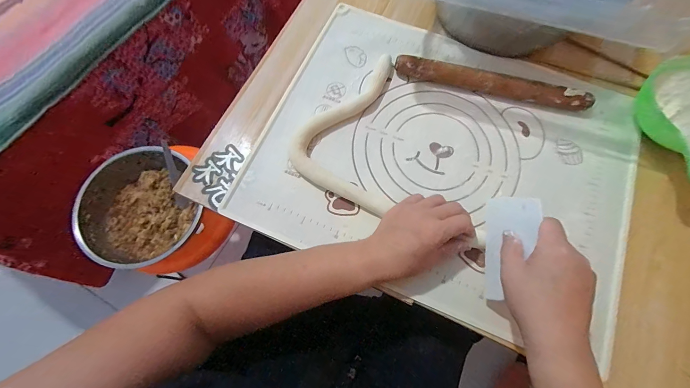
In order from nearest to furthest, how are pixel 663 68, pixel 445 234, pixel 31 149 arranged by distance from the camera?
pixel 445 234
pixel 663 68
pixel 31 149

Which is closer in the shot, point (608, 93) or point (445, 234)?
point (445, 234)

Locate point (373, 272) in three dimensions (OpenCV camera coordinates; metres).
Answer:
(0.031, 0.084, 0.316)

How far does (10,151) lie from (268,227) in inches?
20.29

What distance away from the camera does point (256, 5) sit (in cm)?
84.9

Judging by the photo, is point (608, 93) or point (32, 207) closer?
point (608, 93)

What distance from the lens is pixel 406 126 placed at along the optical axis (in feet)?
1.419

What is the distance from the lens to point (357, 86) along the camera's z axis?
45.5 cm

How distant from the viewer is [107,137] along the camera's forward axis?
647 millimetres

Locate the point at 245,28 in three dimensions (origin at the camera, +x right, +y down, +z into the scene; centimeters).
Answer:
(-28.9, -48.0, 85.3)

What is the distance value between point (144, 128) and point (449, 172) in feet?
2.368

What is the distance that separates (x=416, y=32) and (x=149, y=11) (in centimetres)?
55.3

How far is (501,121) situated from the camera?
43.3 centimetres

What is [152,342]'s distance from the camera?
0.246 m

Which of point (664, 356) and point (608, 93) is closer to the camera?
point (664, 356)

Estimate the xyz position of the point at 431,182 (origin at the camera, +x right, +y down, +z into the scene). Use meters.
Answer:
(0.118, -0.015, 0.403)

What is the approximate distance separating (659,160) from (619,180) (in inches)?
2.98

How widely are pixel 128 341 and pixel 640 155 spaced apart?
646mm

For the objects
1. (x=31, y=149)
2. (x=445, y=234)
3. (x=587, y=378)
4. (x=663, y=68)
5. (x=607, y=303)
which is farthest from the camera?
(x=31, y=149)

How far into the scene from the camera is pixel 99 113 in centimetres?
61.4

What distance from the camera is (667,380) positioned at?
1.091 ft

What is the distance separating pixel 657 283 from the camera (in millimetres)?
364

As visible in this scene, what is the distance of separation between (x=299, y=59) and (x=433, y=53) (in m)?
0.213
